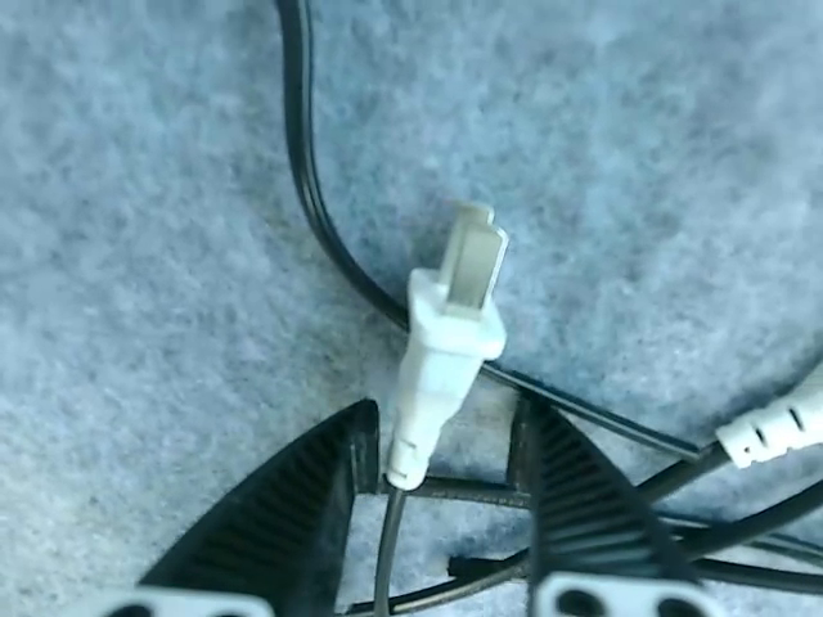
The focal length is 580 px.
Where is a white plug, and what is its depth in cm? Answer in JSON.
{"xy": [761, 436], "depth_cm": 11.9}
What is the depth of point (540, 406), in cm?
11.5
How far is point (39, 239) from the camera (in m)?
0.10
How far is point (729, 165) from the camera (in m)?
0.10
